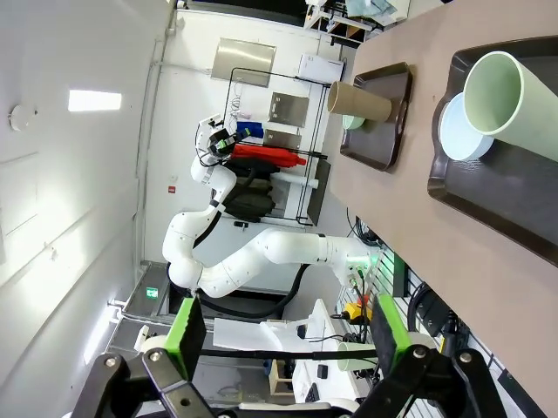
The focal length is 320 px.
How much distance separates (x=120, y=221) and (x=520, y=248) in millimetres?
3843

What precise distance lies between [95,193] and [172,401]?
3277mm

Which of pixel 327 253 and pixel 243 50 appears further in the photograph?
pixel 243 50

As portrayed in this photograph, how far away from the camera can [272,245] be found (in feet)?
3.314

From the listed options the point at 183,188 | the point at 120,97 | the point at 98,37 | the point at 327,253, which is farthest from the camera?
the point at 183,188

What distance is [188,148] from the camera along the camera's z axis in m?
4.101

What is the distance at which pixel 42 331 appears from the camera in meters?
1.969

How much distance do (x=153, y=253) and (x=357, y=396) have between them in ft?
13.686

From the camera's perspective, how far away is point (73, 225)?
2.414 metres

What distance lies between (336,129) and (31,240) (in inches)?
136.37

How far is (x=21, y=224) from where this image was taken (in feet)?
5.517

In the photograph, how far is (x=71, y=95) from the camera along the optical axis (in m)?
2.051

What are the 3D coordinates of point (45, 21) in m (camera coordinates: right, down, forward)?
(-1.613, -1.362, 1.415)

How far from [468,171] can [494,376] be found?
1.313ft

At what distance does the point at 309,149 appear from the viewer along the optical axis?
4.232 meters

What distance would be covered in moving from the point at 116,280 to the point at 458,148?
12.656ft

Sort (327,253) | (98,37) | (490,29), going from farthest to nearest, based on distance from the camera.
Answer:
(98,37) > (327,253) > (490,29)

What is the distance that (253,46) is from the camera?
3.798 metres

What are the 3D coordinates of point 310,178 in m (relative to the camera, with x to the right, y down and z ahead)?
(0.410, -0.553, 4.290)

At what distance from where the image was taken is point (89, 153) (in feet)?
8.320

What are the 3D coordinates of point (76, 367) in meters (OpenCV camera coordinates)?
(-2.033, 1.469, 2.443)

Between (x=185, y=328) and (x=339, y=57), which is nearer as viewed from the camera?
(x=185, y=328)

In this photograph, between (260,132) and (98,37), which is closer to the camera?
(98,37)
